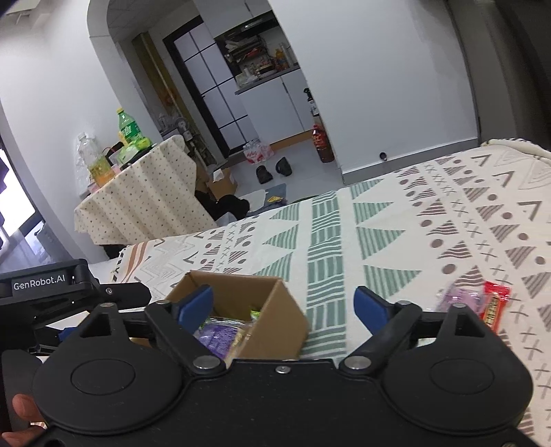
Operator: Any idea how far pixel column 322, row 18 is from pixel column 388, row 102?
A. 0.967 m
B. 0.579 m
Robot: B
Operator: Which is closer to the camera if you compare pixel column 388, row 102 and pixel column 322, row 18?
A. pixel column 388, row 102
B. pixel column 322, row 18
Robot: B
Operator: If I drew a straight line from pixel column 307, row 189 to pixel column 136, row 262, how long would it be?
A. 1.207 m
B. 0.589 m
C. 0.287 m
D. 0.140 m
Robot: A
